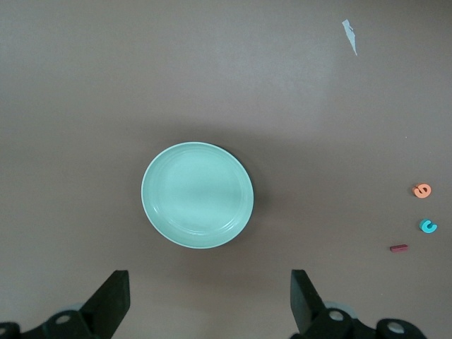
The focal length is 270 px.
What distance lies between the green plate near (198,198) and the tips of the gripper?
1. 0.332 meters
2. 0.726 meters
1
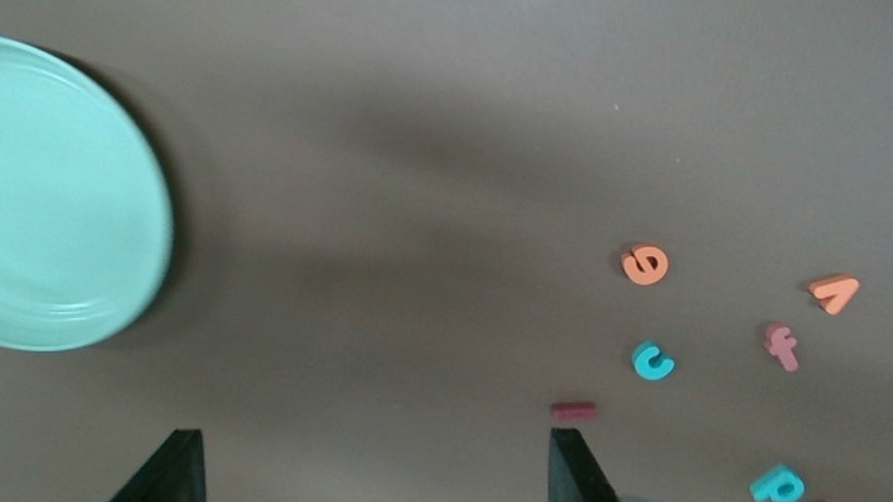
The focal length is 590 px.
What distance lies between the green plate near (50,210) and the tips of the gripper?
1. 0.115 meters
2. 0.308 meters
3. 0.188 meters
4. 0.071 meters
2
